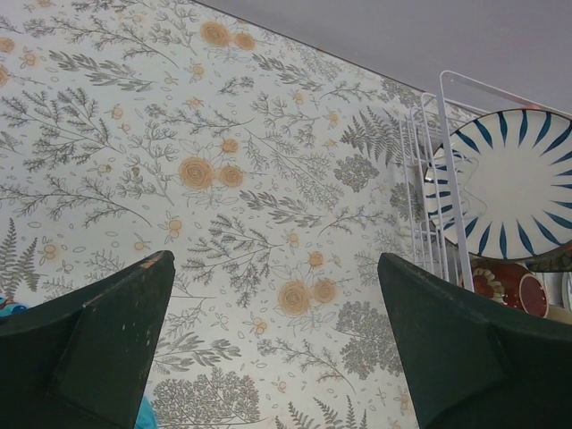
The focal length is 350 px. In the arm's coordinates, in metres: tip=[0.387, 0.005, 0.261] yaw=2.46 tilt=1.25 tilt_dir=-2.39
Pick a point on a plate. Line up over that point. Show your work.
Plate: at (511, 154)
Spot straight below the gripper: (184, 308)
Offset right in the image ≈ 0.382 m
Offset up in the image ≈ 0.203 m
Image right, in the arm's axes = (cos(yaw), sin(yaw)) = (cos(2.46), sin(2.46)) = (-0.777, 0.630)
Image up, in the arm's axes = (-sin(yaw), cos(yaw)) = (-0.630, -0.777)
Move = offset right × image right + offset up × image up = 0.382 × (-0.777, 0.630) + 0.203 × (-0.630, -0.777) = (-0.425, 0.083) m
Goal = tip + move = (0.387, 0.005) + (-0.425, 0.083) = (-0.038, 0.088) m
Distance to move = √((-0.425)² + 0.083²) = 0.433 m
Already lined up (within 0.02 m)? 0.433 ≥ 0.02, so no
